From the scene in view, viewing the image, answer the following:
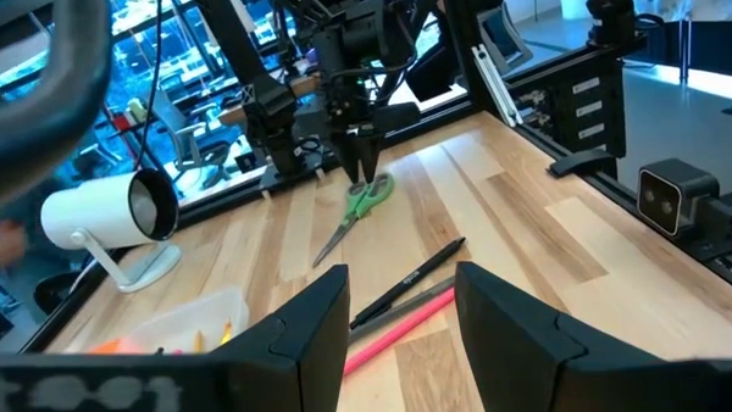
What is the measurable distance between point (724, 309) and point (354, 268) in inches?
12.14

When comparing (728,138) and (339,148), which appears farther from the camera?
(728,138)

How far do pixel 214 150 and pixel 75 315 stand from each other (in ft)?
10.087

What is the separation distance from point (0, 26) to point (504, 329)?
20.792 ft

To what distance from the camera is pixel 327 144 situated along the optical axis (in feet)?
1.792

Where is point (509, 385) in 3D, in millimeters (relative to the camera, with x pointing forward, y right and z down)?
(74, 27, 34)

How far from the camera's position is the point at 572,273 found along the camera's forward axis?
1.038 ft

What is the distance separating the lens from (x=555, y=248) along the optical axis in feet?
1.142

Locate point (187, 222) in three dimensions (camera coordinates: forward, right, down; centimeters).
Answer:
(75.9, -34.3, 3.2)

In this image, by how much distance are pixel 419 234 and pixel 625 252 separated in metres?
0.201

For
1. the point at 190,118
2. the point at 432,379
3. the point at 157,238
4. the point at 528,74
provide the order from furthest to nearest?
the point at 190,118, the point at 528,74, the point at 157,238, the point at 432,379

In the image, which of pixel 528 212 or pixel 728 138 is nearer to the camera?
pixel 528 212

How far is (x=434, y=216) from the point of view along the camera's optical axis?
1.537ft

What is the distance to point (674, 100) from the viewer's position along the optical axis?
1.778 m

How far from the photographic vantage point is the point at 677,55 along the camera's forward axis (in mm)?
1875

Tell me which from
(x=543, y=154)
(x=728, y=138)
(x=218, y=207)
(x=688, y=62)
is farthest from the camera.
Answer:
(x=688, y=62)

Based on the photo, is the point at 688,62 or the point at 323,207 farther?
the point at 688,62

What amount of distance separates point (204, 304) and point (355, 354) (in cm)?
19.6

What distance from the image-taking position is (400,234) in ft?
1.515

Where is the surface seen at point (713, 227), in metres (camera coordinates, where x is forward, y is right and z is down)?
(0.269, 0.241, 0.015)

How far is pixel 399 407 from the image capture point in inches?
10.72

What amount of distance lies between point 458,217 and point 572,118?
0.370m

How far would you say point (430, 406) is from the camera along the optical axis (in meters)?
0.265
